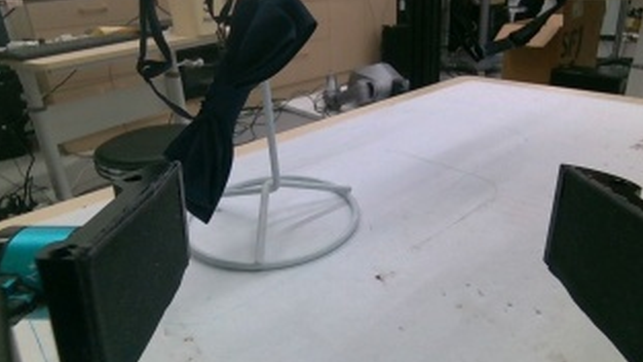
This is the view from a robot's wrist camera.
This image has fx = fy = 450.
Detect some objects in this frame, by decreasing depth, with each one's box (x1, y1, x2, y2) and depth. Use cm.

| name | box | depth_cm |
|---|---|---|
| black computer tower | [382, 25, 413, 78] | 324.6 |
| cardboard box | [497, 0, 606, 84] | 212.9 |
| black stool | [92, 123, 187, 181] | 111.9 |

